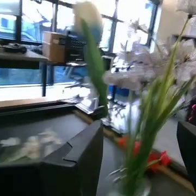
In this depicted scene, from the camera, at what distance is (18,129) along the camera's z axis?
1.826ft

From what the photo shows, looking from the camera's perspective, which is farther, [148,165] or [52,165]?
[148,165]

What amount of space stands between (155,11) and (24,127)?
4890mm

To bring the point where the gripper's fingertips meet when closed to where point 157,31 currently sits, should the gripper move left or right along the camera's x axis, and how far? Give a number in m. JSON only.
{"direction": "right", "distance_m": 1.588}

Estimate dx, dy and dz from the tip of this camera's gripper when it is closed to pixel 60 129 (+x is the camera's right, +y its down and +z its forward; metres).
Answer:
(-0.144, 0.079, 0.477)

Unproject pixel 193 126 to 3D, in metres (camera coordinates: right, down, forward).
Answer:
(0.051, 0.015, 0.087)

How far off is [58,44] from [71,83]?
55.08 inches

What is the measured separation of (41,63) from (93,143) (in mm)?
1023

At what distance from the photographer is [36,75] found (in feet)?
11.342

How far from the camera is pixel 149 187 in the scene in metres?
0.370

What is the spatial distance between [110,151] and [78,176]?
448mm

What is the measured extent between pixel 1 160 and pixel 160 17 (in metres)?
5.046

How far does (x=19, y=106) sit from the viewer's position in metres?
0.674

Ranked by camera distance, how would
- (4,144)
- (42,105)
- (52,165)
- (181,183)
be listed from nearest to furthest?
1. (52,165)
2. (181,183)
3. (4,144)
4. (42,105)

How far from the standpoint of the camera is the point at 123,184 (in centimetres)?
35.4

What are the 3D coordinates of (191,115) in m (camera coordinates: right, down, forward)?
(1.637, 0.301, 2.866)

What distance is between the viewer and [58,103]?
76.0cm

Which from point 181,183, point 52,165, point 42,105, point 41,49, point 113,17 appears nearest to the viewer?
point 52,165

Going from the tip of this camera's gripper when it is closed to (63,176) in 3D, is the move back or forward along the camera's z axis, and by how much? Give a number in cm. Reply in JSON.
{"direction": "back", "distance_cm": 5.3}

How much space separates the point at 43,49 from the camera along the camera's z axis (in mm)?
2493

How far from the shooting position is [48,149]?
1.422 feet

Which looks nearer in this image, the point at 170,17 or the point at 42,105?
the point at 42,105

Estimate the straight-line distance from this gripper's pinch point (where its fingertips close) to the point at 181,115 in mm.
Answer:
3583

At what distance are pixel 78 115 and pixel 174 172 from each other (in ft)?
1.325

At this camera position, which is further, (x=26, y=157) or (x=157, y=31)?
(x=157, y=31)

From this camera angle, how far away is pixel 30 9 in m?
3.193

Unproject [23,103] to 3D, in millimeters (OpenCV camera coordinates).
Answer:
(-271, 19, 712)
